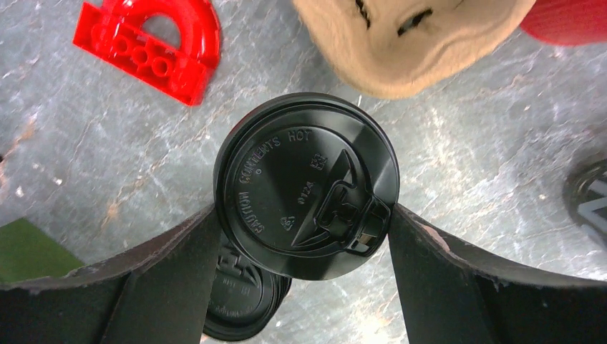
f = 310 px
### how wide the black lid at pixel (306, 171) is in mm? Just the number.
80

